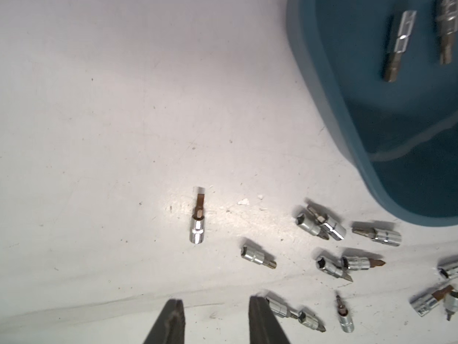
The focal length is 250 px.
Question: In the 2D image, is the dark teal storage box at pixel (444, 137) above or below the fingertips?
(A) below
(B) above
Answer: B

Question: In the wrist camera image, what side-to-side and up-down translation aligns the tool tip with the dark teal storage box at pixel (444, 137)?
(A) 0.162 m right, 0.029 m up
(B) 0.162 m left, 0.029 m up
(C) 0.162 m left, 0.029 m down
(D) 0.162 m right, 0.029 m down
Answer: A

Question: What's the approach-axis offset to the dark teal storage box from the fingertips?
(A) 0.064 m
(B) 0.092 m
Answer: B

